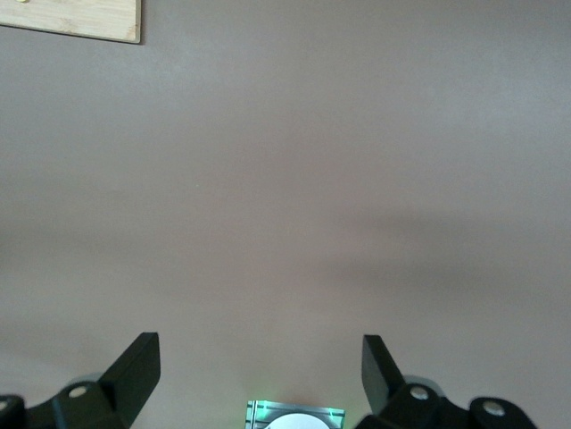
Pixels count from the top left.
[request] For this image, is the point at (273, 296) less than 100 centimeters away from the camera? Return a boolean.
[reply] true
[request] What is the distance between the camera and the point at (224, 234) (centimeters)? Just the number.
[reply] 58.8
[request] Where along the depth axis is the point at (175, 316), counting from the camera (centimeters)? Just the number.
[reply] 63.2
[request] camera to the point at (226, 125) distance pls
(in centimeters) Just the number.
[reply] 54.0
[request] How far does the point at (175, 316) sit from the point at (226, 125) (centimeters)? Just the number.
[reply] 35.6
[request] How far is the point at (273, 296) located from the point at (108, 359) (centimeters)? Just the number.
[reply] 34.9
